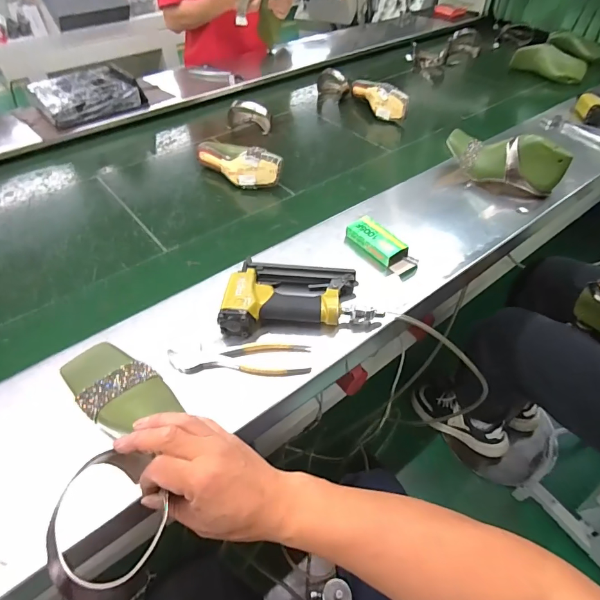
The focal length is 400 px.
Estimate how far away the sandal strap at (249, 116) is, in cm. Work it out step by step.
Opposite edges: (227, 117), (271, 117)
Actual size ≈ 12.0 cm
Apparent size = 271 - 227 = 44 px
Distance from the camera = focal length · actual size / apparent size = 400 · 12.0 / 44 = 109.1 cm
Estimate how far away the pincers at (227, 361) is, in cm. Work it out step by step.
Opposite edges: (171, 365), (311, 369)
Actual size ≈ 19.2 cm
Apparent size = √((311 - 171)² + (369 - 365)²) = 140 px
Distance from the camera = focal length · actual size / apparent size = 400 · 19.2 / 140 = 54.9 cm
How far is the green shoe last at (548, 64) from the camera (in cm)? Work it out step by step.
Opposite edges: (514, 52), (585, 74)
Actual size ≈ 26.3 cm
Apparent size = √((585 - 514)² + (74 - 52)²) = 74 px
Distance from the camera = focal length · actual size / apparent size = 400 · 26.3 / 74 = 142.2 cm
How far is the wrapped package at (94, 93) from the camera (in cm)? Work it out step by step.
Opposite edges: (34, 107), (136, 80)
Actual size ≈ 28.7 cm
Apparent size = √((136 - 34)² + (107 - 80)²) = 106 px
Distance from the camera = focal length · actual size / apparent size = 400 · 28.7 / 106 = 108.3 cm
